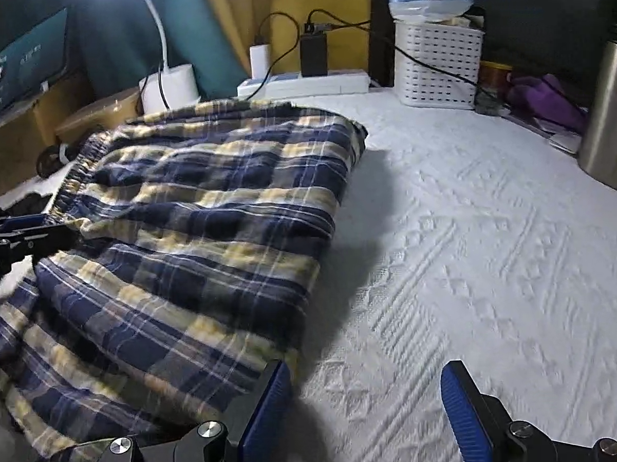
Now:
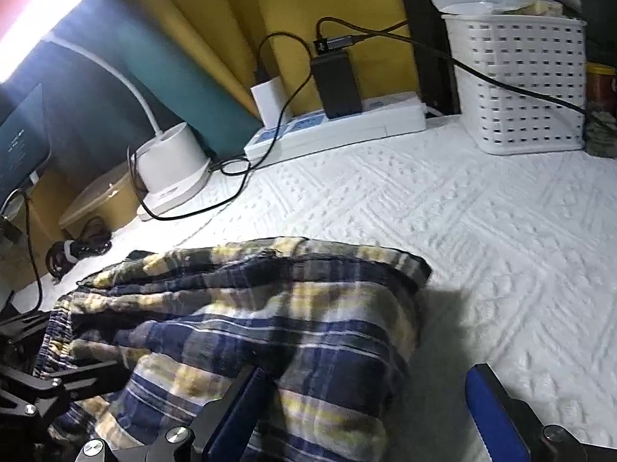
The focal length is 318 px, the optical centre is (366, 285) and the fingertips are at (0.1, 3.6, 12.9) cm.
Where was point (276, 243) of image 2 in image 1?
[291, 102]
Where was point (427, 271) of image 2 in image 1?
[365, 133]
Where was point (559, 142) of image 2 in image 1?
[456, 103]
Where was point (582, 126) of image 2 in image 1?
[474, 95]
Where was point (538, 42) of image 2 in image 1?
[449, 41]
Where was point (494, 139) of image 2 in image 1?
[412, 97]
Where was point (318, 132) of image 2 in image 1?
[294, 83]
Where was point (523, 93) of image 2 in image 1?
[435, 70]
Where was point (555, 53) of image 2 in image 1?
[459, 48]
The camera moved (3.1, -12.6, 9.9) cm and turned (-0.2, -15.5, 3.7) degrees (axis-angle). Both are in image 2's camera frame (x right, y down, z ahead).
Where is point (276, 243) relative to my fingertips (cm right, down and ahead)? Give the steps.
In image 1: (291, 102)
Lens distortion: too large to triangulate
Depth by eye ≈ 13.0 cm
Right of the camera = (x - centre x) × depth / focal length = (276 - 366) × 13.0 / 318 = -3.7 cm
Down from the camera = (y - centre y) × depth / focal length = (243 - 285) × 13.0 / 318 = -1.7 cm
From the fingertips = (right, down, depth) - fingertips = (-3.7, -1.7, 13.0) - (0.1, 3.6, 12.9) = (-3.8, -5.3, 0.1) cm
Between the fingers? no
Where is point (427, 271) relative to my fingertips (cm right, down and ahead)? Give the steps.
In image 1: (365, 133)
Lens distortion: too large to triangulate
Depth by eye ≈ 13.5 cm
Right of the camera = (x - centre x) × depth / focal length = (427 - 366) × 13.5 / 318 = 2.6 cm
Down from the camera = (y - centre y) × depth / focal length = (271 - 285) × 13.5 / 318 = -0.6 cm
From the fingertips = (right, down, depth) - fingertips = (2.6, -0.6, 13.5) - (0.1, 3.6, 12.9) = (2.5, -4.2, 0.6) cm
Between the fingers? no
